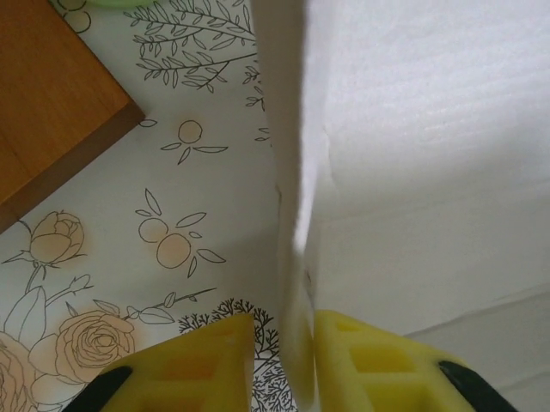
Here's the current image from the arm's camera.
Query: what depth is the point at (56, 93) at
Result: 95 millimeters
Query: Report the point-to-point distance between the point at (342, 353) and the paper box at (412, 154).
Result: 86 millimeters
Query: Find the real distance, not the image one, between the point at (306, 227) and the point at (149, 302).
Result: 62 millimeters
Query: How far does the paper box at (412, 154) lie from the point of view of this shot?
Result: 127 millimeters
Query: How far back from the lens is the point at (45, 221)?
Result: 113 millimeters
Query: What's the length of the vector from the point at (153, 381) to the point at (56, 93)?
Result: 84 millimeters
